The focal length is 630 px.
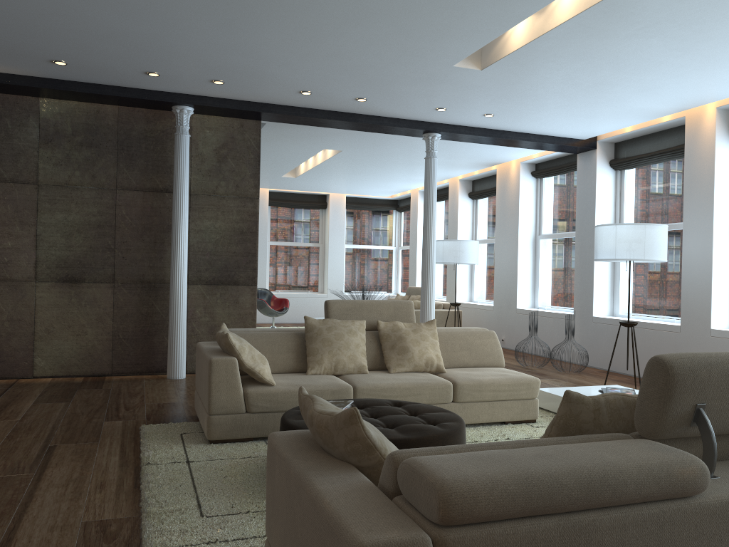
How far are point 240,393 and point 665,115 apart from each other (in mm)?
5621

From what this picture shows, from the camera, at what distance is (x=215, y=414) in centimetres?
414

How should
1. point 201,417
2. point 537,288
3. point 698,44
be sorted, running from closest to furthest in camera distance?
point 201,417
point 698,44
point 537,288

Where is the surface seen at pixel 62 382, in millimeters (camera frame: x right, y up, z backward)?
(-3030, -1096, -6329)

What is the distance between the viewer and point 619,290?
8356mm

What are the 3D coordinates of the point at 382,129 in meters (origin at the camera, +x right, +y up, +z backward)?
(0.22, 1.72, -7.57)

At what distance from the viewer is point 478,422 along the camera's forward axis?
15.8ft

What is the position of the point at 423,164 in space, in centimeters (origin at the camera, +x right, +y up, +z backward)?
(98, 180, -1040)

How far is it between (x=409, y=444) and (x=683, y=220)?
5.30 metres

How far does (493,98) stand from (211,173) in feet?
10.4

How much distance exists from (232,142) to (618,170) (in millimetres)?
5053

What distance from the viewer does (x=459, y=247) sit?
9.75m

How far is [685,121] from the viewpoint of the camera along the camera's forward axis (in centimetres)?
723

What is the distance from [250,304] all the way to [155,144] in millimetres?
2042

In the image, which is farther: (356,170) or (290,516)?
(356,170)

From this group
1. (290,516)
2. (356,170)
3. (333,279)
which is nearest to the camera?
(290,516)

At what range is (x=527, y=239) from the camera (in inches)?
398

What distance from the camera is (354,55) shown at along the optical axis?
17.5ft

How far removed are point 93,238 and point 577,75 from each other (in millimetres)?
5099

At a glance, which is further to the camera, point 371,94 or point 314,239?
point 314,239

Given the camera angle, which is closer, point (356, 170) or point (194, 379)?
point (194, 379)

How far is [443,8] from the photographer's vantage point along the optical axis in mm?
4341

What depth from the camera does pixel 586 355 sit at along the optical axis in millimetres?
8447
